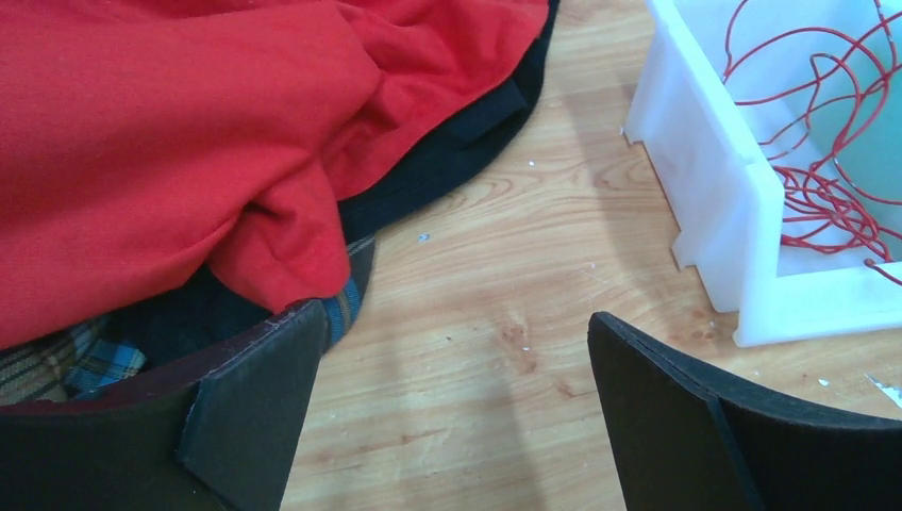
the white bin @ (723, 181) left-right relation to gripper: right
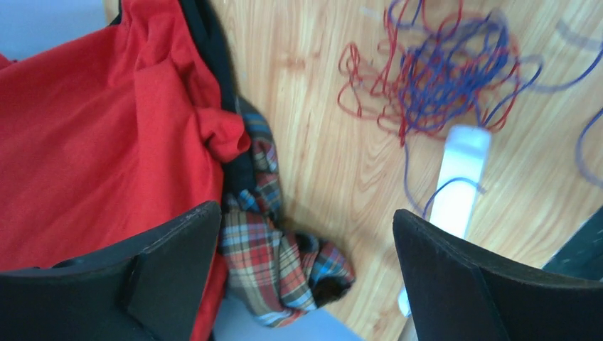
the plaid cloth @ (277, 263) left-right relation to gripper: left
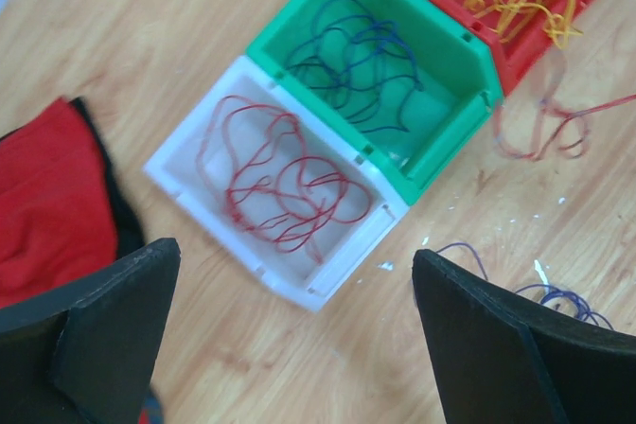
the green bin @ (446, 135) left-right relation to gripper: right
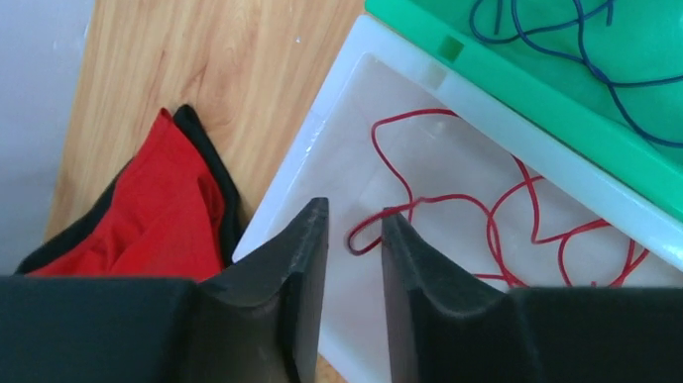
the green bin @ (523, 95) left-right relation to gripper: right
